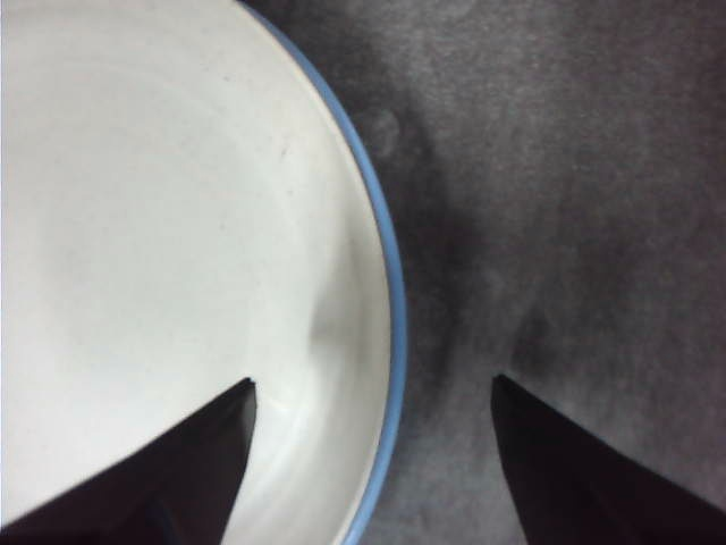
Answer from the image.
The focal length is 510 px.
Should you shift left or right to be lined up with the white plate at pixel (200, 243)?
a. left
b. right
a.
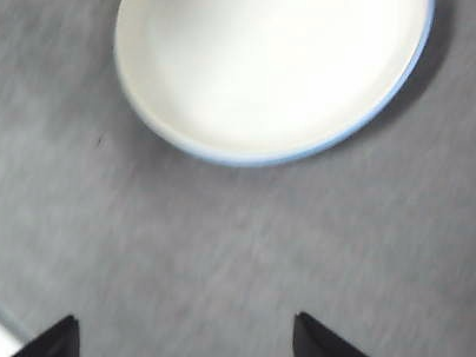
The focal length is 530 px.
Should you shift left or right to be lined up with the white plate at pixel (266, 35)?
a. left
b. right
b.
